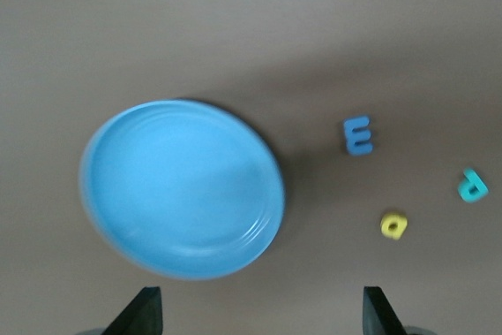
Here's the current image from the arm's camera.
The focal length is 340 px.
Query: Exercise: find the lateral displacement from the fingertips to the blue plate at [183, 186]. Give it in centimetres. Use a full sentence.
Result: I need to move sideways to line up with the blue plate at [183, 186], and the move is 9.6 cm left.
Query: Using the camera on my hand, how far up or down is the blue plate at [183, 186] from where I point in centimetres? Use a full sentence.
Result: In the wrist camera image, the vertical offset of the blue plate at [183, 186] from the gripper's pointing line is 2.2 cm up.
